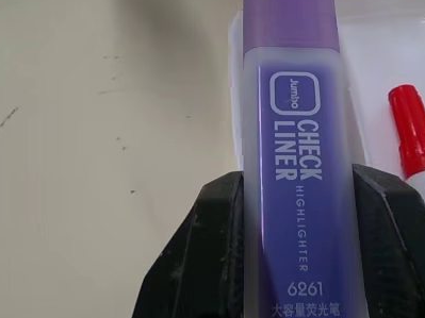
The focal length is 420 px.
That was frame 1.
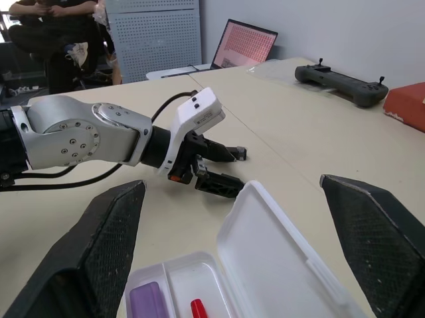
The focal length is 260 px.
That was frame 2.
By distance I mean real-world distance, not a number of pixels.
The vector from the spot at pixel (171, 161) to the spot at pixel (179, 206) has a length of 5.9 centimetres.
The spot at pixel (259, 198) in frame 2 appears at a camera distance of 21.0 centimetres.
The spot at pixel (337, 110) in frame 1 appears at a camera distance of 9.2 centimetres.
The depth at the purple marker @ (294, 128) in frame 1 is 9.0 centimetres.
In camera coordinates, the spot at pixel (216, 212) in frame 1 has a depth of 7.7 centimetres.
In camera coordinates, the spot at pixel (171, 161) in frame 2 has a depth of 30.2 centimetres.
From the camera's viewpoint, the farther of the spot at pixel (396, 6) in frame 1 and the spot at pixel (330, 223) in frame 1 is the spot at pixel (396, 6) in frame 1.
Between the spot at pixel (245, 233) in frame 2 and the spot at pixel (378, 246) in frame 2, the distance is 15.9 centimetres.
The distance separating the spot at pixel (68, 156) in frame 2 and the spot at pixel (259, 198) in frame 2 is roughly 18.3 centimetres.
